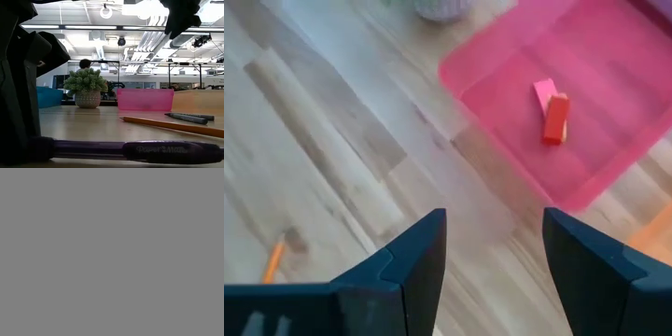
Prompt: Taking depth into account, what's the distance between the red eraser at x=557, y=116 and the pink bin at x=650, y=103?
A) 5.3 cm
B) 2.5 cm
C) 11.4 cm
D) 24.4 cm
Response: C)

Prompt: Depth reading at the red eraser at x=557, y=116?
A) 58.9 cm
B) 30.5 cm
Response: B)

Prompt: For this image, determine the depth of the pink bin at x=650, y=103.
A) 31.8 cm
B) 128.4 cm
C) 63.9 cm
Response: A)

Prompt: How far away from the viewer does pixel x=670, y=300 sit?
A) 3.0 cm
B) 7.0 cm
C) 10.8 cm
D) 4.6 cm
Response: D)

